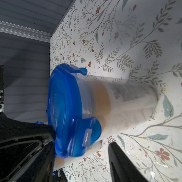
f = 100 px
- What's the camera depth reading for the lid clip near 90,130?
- Approximately 3.4 in.
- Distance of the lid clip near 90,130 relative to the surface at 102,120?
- Approximately 0.7 in.
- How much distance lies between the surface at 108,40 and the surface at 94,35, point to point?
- Approximately 2.6 in.
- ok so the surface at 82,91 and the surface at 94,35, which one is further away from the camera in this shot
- The surface at 94,35.
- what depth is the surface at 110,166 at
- Approximately 2.9 in.
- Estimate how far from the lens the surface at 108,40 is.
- Approximately 9.9 in.
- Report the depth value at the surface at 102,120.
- Approximately 3.9 in.
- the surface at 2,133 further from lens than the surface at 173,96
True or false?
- False.
